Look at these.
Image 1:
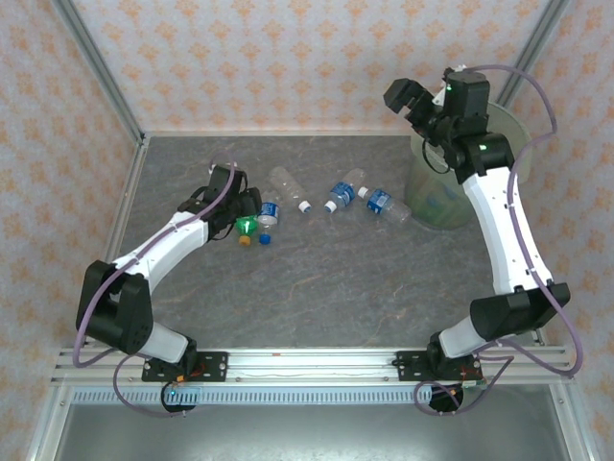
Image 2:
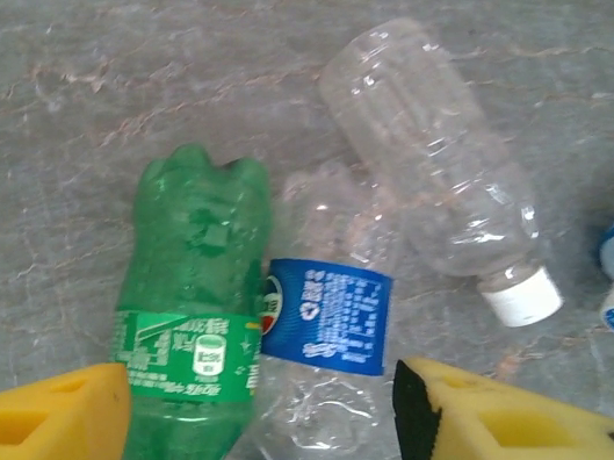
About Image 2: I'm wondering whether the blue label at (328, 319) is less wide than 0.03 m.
No.
